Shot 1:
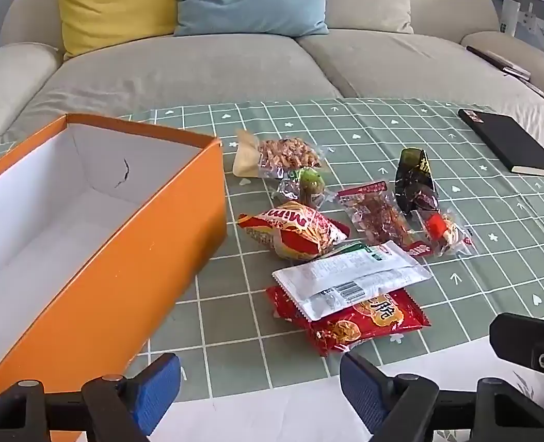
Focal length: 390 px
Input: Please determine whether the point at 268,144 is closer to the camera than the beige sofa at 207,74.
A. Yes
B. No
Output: A
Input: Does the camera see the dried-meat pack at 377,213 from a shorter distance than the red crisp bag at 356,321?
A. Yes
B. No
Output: B
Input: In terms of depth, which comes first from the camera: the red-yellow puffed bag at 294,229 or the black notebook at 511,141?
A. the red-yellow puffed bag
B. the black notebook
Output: A
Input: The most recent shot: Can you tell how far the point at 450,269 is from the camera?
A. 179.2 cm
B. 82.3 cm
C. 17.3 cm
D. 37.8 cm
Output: D
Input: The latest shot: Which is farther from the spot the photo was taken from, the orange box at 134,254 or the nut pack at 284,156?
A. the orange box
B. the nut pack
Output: B
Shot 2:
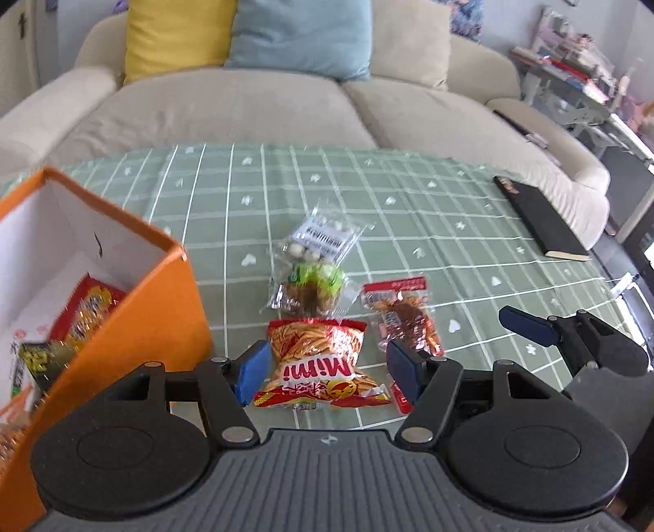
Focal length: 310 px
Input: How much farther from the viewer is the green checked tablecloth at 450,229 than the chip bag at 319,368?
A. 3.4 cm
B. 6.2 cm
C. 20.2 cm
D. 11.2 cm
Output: C
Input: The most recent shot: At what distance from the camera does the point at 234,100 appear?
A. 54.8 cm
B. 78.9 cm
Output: A
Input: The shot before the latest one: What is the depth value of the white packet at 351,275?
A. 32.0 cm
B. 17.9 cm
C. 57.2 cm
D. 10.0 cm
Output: A
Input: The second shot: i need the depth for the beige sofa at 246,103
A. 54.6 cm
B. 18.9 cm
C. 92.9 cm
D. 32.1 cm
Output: A
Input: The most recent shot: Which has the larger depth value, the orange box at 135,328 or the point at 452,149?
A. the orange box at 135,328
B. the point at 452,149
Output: B
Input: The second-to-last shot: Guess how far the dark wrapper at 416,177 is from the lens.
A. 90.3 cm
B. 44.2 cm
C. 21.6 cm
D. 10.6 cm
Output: B
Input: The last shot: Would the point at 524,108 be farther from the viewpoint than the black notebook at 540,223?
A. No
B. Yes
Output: B
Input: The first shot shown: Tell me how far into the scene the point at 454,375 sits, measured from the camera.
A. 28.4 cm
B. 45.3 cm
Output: A
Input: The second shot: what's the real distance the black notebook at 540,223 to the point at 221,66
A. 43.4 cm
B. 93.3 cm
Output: B
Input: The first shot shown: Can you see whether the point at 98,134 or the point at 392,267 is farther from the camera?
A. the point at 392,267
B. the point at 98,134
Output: B
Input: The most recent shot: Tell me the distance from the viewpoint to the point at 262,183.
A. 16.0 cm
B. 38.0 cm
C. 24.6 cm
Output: B
